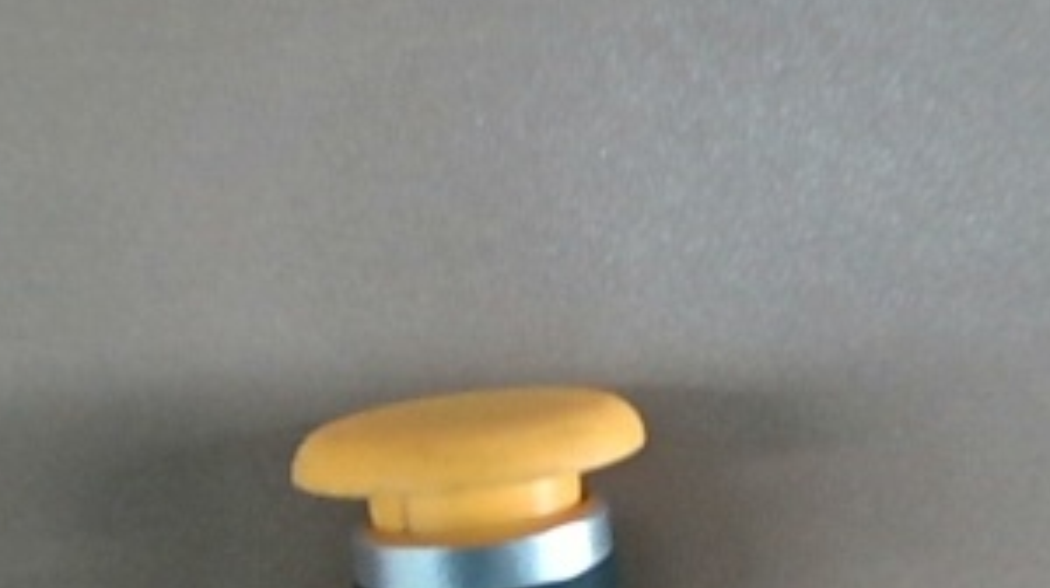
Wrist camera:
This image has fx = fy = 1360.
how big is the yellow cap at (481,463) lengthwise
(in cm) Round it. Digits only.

4

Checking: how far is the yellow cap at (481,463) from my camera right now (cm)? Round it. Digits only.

15

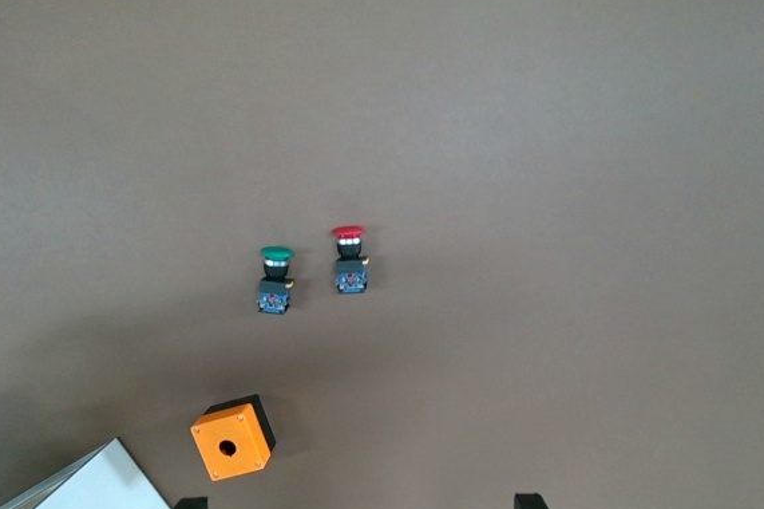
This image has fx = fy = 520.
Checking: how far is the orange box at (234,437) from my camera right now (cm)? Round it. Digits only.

64

